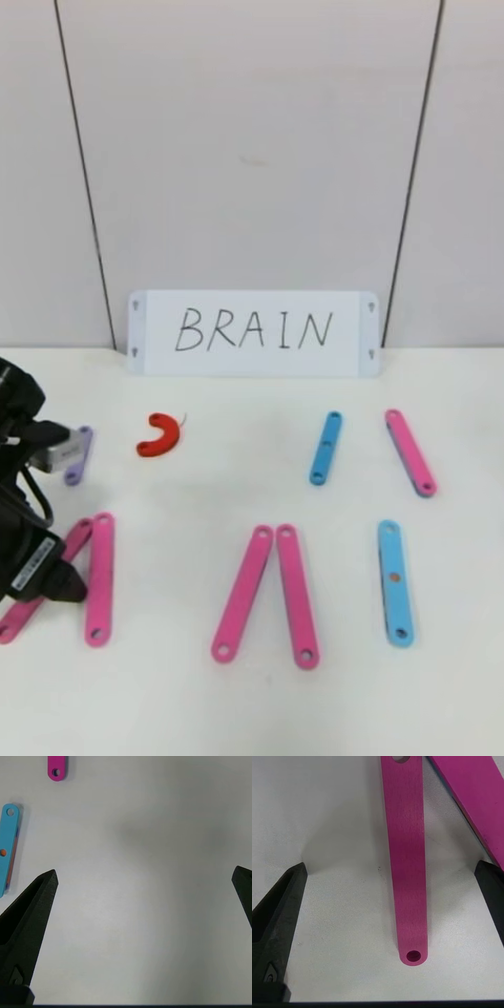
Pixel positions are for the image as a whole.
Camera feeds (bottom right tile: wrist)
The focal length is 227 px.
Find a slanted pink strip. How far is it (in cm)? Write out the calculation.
Pixel: (407, 860)
Endpoints: (390, 861), (425, 859)
Size in the image = √((425 − 390)² + (861 − 859)²) = 35 px
True size ≈ 1.8 cm
Depth = focal length × true size / size in the image = 227 × 1.8 / 35 = 11.7 cm
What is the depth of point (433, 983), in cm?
15.7
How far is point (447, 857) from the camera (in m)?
0.119
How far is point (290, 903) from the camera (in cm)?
9.7
